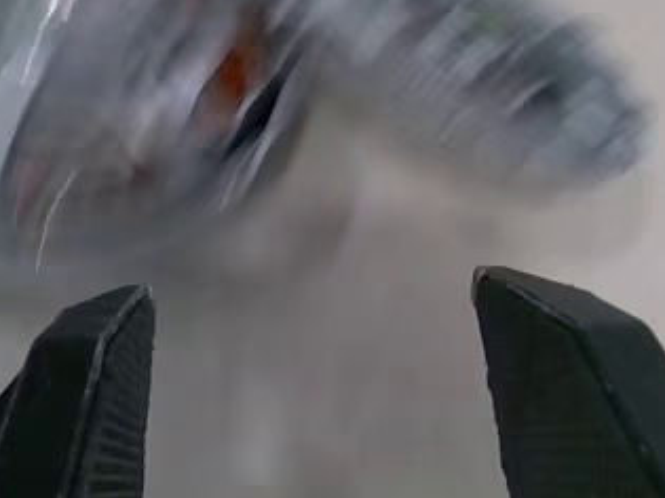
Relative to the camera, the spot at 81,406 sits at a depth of 6.9 centimetres.
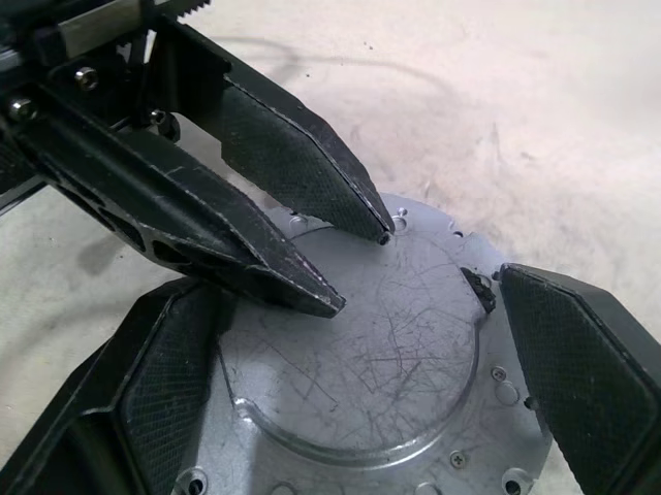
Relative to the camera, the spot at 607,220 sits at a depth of 14.9 centimetres.
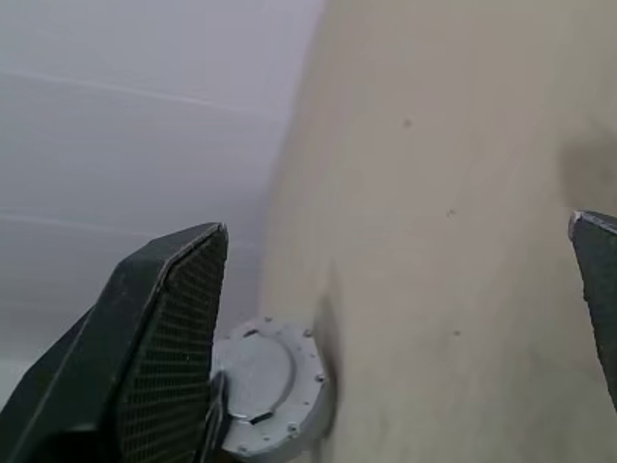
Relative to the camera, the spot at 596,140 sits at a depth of 12.5 centimetres.
